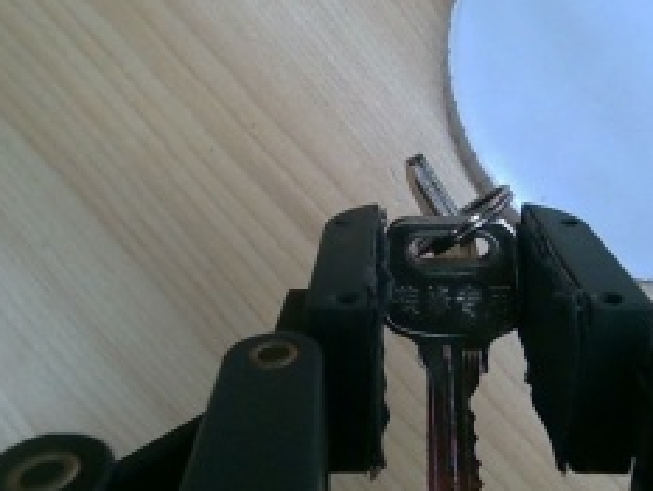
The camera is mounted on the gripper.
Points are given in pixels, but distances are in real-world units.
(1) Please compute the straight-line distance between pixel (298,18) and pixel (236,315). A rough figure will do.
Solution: approx 117 millimeters
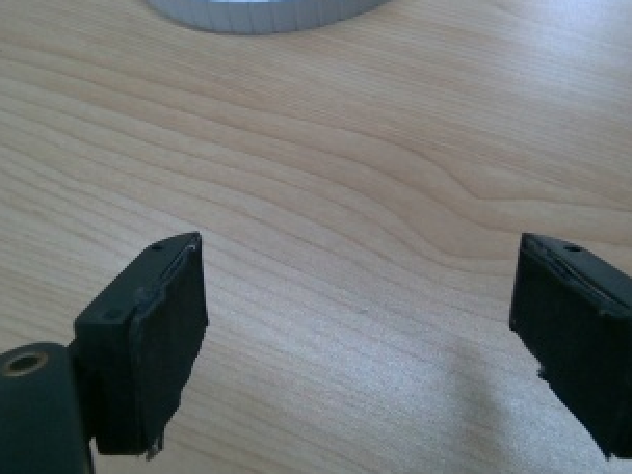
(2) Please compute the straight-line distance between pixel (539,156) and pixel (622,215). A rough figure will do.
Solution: approx 33 millimeters
